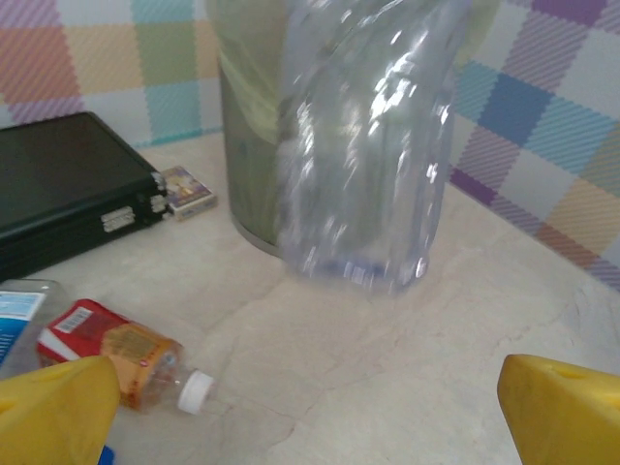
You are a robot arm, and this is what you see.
Determine where the small card lies with respect to the gripper's fingertips, reporting x, y, z in centimeters with camera axes x forward, y left, z up.
40.3, 15.7, 9.3
